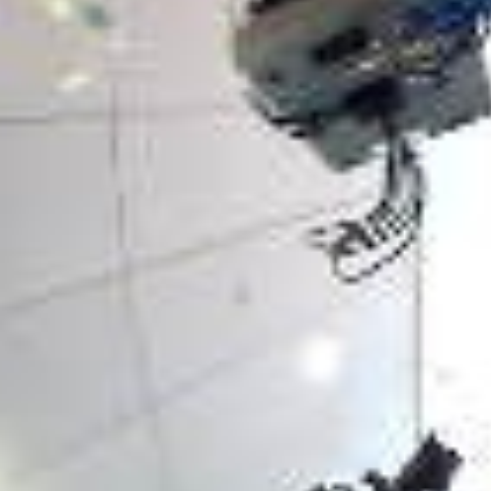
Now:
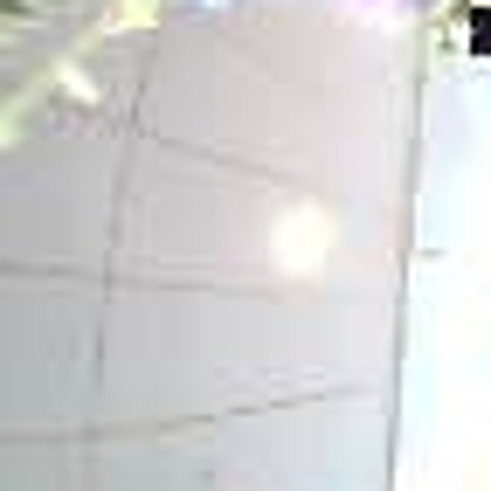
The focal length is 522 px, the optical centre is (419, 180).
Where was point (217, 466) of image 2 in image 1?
[257, 280]
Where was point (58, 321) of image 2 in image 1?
[75, 164]
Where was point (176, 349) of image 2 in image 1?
[199, 170]
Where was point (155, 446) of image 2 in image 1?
[194, 269]
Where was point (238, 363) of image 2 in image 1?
[264, 175]
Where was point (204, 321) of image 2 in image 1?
[223, 138]
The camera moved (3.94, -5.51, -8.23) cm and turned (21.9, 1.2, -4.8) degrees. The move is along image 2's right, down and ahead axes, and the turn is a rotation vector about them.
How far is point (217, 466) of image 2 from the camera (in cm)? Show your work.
Match in image 1: (257, 280)
Lens distortion: too large to triangulate
Depth by eye ≈ 215.8 cm
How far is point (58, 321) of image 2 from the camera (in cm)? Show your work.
Match in image 1: (75, 164)
Lens distortion: too large to triangulate
Depth by eye ≈ 153.7 cm
